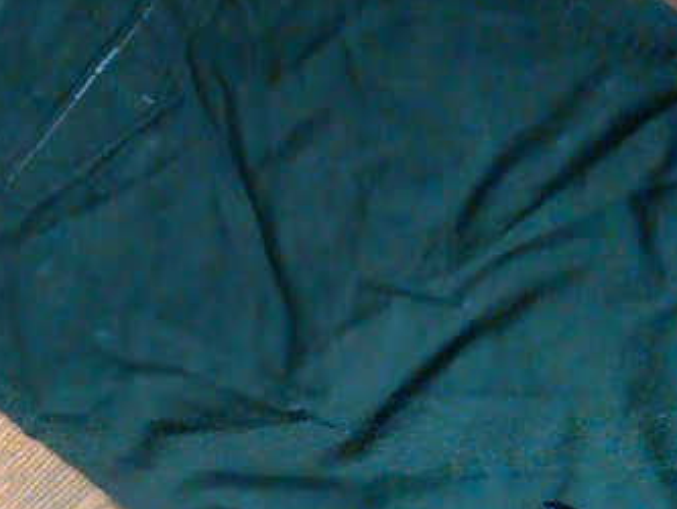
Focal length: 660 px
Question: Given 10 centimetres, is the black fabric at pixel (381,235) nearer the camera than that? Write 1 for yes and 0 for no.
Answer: 0

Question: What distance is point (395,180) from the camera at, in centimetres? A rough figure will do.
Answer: I'd say 31 centimetres.

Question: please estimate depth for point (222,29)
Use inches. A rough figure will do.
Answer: Point (222,29) sits about 12 inches away.

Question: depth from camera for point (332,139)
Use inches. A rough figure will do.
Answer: Depth: 12 inches.

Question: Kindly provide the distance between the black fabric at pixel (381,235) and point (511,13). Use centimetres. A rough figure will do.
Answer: Just about 12 centimetres.

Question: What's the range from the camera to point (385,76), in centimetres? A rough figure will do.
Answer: Somewhere near 31 centimetres.

